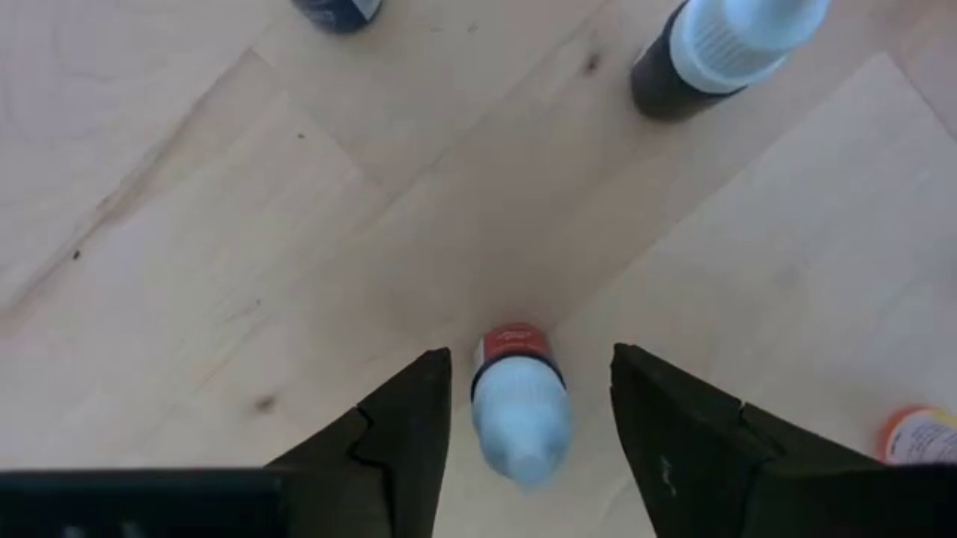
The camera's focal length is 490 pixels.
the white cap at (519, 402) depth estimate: 7.8 cm
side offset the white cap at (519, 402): 0.4 cm to the left
